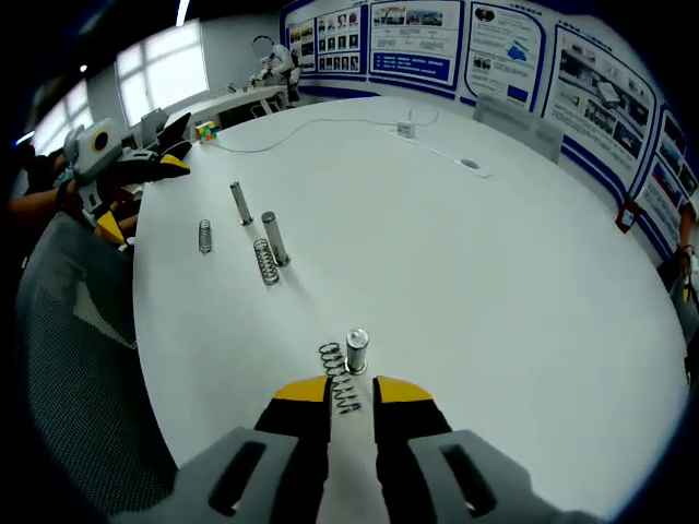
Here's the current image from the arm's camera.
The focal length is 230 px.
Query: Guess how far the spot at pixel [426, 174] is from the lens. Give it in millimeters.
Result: approximately 342 mm
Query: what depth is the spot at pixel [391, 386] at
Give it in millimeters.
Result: approximately 92 mm
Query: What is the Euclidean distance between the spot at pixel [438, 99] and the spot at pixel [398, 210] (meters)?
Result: approximately 2.298 m
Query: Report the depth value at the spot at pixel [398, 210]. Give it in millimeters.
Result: approximately 274 mm
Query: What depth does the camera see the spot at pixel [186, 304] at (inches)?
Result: approximately 7.3 in
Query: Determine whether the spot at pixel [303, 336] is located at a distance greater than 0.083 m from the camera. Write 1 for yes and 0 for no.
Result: 1
